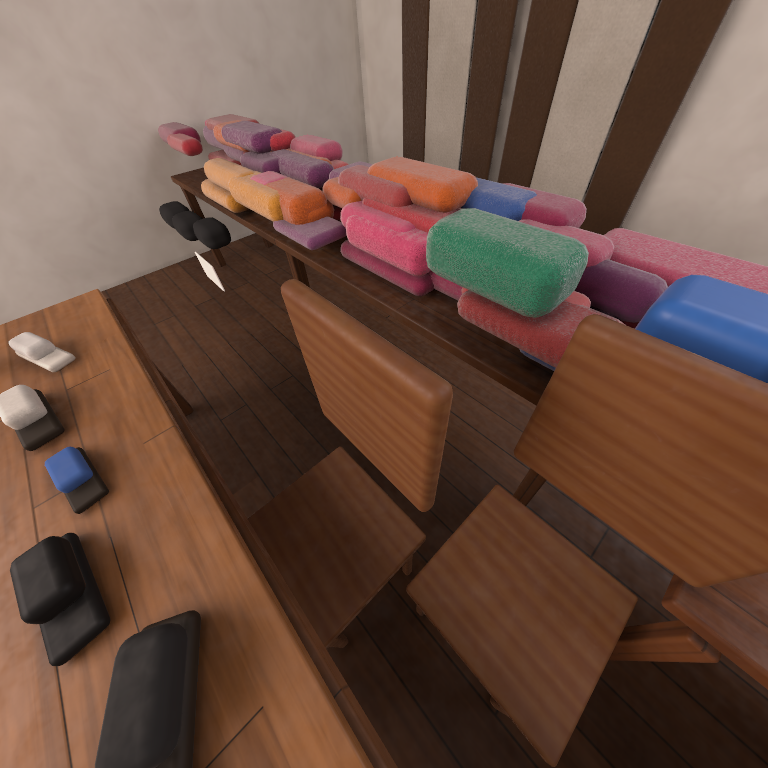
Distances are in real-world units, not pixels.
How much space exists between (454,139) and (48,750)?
13.847 ft

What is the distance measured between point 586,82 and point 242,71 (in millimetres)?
2976

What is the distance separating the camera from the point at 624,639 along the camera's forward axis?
885 mm

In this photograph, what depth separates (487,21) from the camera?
245.7 centimetres

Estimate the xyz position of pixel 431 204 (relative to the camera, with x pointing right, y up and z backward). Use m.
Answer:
(0.186, 0.704, -1.236)

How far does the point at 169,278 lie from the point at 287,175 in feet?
7.071

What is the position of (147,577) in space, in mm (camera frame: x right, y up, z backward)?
(-539, -441, -717)

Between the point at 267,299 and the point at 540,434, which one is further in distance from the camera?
the point at 267,299

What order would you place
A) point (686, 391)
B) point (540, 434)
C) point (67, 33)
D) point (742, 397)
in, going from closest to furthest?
point (742, 397) < point (686, 391) < point (540, 434) < point (67, 33)

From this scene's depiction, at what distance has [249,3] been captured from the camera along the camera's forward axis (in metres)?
2.762

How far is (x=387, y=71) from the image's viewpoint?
11.258 ft

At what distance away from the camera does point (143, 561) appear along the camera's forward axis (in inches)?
29.12

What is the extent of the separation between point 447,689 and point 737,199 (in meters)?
3.318

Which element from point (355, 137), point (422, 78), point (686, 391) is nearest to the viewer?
point (686, 391)

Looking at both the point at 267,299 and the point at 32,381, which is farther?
the point at 267,299

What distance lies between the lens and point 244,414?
2.026m

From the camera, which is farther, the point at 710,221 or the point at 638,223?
the point at 638,223

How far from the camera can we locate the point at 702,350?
0.556 metres

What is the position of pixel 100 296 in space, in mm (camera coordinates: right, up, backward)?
(-1372, 424, -1525)

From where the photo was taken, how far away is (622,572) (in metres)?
1.353

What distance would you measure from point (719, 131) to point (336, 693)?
11.296ft

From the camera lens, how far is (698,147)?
2.112 meters

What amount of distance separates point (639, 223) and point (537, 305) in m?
2.650
